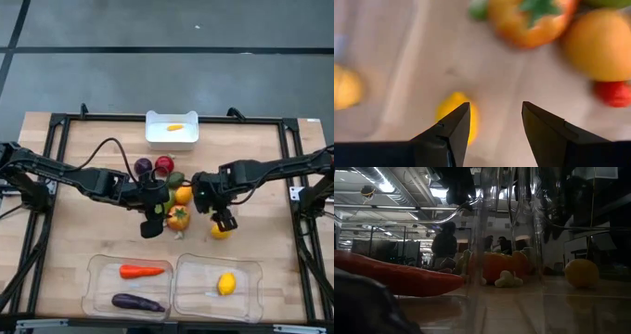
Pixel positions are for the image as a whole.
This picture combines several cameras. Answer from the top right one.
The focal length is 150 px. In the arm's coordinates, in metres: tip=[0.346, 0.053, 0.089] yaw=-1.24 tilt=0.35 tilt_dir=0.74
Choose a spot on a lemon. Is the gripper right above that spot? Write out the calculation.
Lemon: at (453, 103)
Spot straight below the gripper: (500, 95)
Error right in the image ≈ -0.060 m
Error up in the image ≈ -0.009 m
Image right, in the arm's axes = (cos(yaw), sin(yaw)) = (cos(-1.24), sin(-1.24)) = (0.325, -0.946)
Image up, in the arm's axes = (-sin(yaw), cos(yaw)) = (0.946, 0.325)
Move = error right * image right + error up * image up = -0.060 * (0.325, -0.946) + (-0.009) * (0.946, 0.325) = (-0.028, 0.054) m
New position = tip + move = (0.346, 0.053) + (-0.028, 0.054) = (0.318, 0.107) m
Distance to move = sqrt((-0.028)^2 + 0.054^2) = 0.061 m
Lined up (within 0.02 m)? 0.061 >= 0.02, so no
